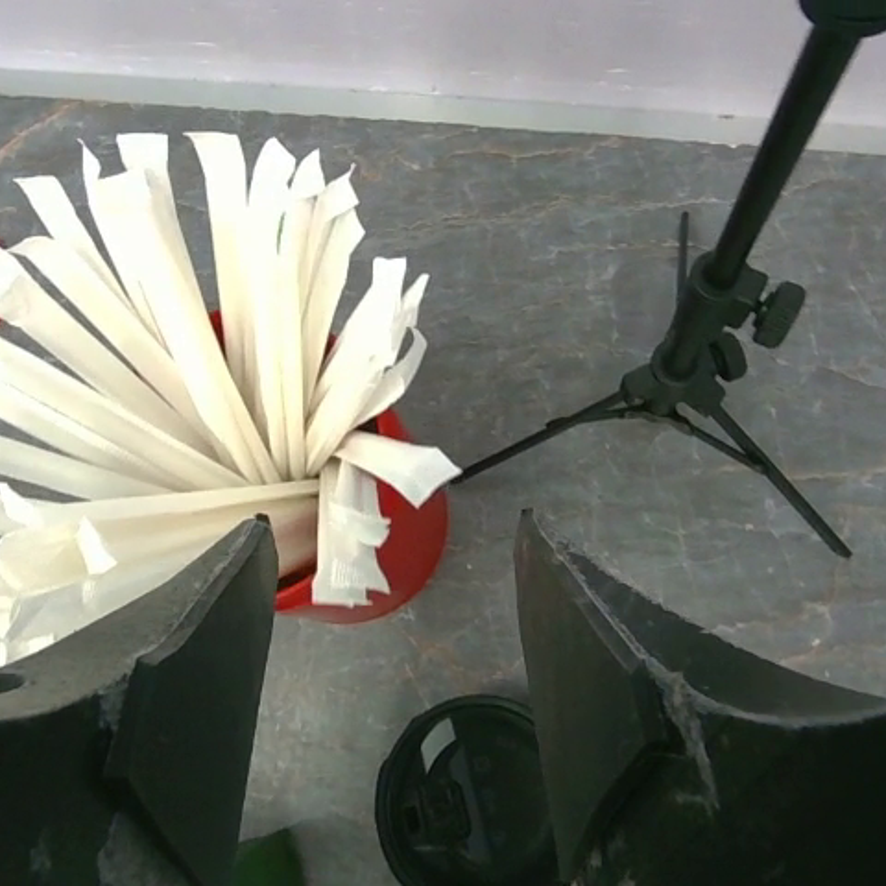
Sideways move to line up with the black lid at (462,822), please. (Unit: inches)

1.1 in to the right

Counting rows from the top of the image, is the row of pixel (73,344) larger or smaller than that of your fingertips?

Smaller

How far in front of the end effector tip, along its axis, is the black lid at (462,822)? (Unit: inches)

About 0.4 in

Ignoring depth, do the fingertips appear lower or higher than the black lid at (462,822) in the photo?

Higher

